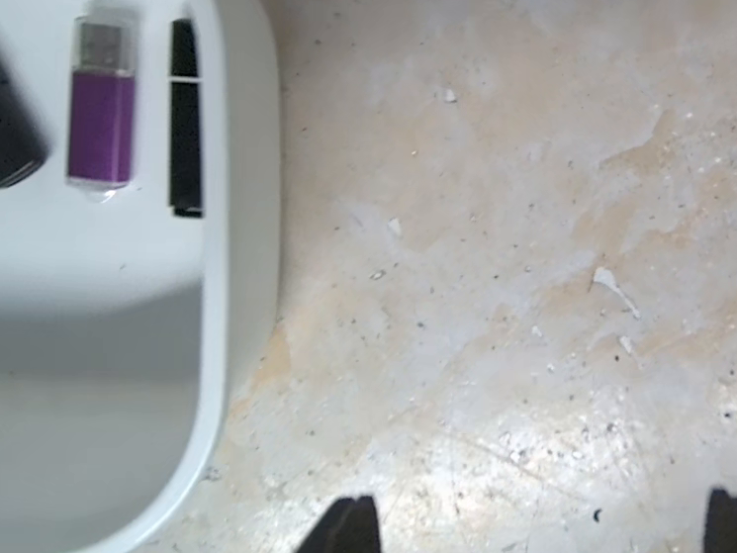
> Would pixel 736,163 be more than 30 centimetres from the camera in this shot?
no
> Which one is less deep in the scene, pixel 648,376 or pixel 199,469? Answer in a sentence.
Pixel 199,469 is closer.
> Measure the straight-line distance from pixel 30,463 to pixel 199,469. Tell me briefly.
Around 7.5 centimetres.
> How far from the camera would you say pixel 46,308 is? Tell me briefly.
Roughly 25.4 centimetres.
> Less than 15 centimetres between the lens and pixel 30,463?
no
